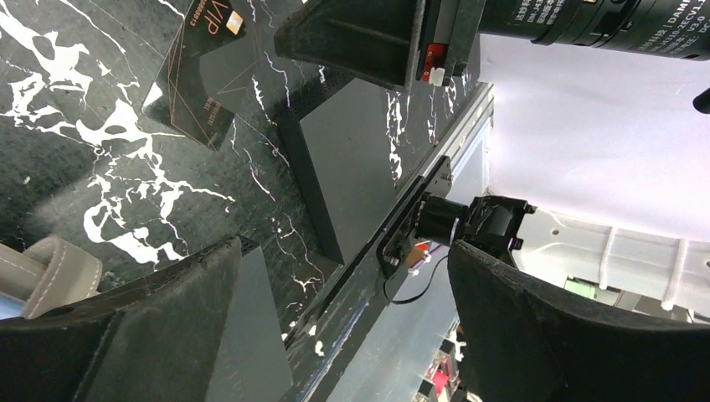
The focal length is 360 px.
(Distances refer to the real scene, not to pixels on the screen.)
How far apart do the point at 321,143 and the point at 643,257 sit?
12.61 inches

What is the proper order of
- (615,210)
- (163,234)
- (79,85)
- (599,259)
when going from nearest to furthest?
(79,85), (163,234), (599,259), (615,210)

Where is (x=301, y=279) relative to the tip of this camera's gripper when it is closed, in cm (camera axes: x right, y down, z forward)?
(-4.2, 5.3, 19.3)

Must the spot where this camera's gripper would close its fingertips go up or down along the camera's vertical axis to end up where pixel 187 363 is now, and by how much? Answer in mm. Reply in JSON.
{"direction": "down", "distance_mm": 27}

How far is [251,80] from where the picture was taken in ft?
0.785

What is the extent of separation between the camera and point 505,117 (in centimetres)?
66.6

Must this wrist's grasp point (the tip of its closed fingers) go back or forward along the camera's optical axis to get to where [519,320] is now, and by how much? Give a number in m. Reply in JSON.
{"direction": "back", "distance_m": 0.062}

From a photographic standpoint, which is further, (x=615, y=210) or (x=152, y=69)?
(x=615, y=210)

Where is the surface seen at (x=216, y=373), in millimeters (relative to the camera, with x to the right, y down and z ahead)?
(-92, 118, 250)

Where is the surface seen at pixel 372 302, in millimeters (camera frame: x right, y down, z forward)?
(31, 130, 480)

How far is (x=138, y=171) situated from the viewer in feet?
0.644

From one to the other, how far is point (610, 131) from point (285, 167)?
0.558 m

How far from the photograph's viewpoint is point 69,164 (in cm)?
17.0

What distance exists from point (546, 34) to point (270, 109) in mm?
175

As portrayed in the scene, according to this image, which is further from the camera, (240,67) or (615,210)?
(615,210)

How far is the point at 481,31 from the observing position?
16.6 cm

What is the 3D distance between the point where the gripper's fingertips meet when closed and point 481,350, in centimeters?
6.4

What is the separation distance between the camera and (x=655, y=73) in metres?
0.484

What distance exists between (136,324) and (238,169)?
183mm

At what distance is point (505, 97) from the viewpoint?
2.089 ft

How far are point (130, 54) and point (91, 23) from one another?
19mm

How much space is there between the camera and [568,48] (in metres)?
0.523

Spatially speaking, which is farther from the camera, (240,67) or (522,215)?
(522,215)

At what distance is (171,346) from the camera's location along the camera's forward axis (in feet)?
0.301

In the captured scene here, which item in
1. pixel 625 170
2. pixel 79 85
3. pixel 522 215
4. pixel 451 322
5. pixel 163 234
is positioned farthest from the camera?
pixel 451 322

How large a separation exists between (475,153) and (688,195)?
0.335 meters

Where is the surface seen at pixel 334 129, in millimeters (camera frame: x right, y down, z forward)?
(-11, -58, 282)
